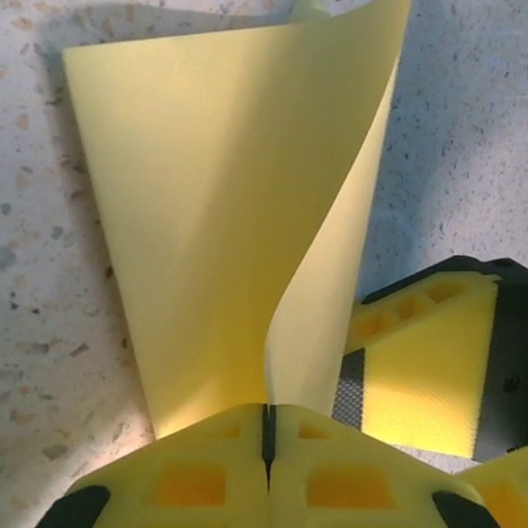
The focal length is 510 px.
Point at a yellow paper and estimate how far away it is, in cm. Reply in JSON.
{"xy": [232, 143], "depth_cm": 10.3}
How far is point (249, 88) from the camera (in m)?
0.104
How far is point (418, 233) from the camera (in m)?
0.196
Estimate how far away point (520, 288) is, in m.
0.139
